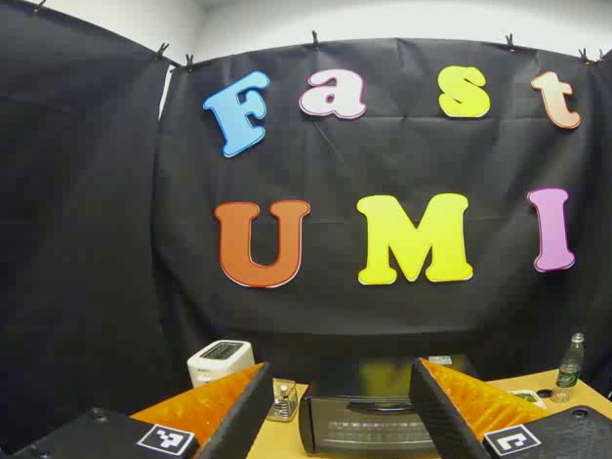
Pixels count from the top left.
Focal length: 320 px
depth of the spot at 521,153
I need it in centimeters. 75.7 cm
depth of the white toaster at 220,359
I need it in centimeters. 64.3 cm
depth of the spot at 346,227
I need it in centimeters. 86.2 cm
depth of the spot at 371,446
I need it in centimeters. 40.5 cm
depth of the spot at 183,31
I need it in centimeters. 123.9 cm
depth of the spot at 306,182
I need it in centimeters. 91.5 cm
